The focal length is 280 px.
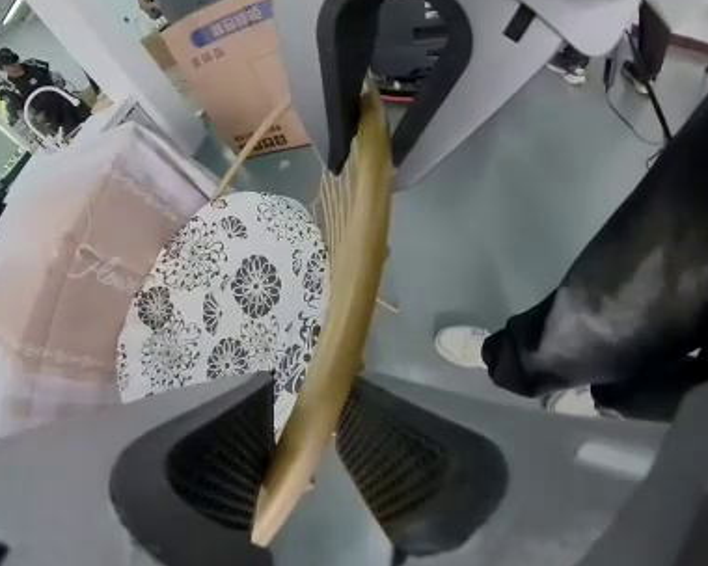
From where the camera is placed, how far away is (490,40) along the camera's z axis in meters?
0.070

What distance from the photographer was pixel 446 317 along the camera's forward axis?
31.35 inches

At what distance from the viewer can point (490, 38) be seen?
0.069 meters

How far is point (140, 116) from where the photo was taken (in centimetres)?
99.5

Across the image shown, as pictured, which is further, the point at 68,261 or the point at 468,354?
the point at 468,354

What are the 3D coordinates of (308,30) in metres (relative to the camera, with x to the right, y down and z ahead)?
(-0.014, -0.095, 0.080)

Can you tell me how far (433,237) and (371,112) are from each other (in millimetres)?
812

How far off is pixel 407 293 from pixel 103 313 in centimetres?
74.5

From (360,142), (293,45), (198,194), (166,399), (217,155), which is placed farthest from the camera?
(217,155)

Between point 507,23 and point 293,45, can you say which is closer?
point 507,23

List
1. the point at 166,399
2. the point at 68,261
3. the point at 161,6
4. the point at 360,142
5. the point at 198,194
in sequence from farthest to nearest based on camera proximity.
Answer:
the point at 161,6, the point at 198,194, the point at 68,261, the point at 360,142, the point at 166,399

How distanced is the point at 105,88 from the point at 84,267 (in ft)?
4.407

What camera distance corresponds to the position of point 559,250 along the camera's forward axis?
78.7cm

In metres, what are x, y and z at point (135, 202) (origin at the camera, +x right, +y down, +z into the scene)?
(-0.389, -0.136, 0.395)

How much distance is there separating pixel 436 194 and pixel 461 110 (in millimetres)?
917

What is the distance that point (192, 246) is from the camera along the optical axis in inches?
17.51

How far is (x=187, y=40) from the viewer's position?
677 mm

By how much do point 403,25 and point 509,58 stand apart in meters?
1.149

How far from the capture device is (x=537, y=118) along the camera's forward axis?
38.68 inches

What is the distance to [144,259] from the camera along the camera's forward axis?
43.7 cm

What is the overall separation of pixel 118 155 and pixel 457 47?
529 mm

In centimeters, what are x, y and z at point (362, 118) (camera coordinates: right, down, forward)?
(0.6, -7.6, 11.8)

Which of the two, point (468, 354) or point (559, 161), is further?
point (559, 161)
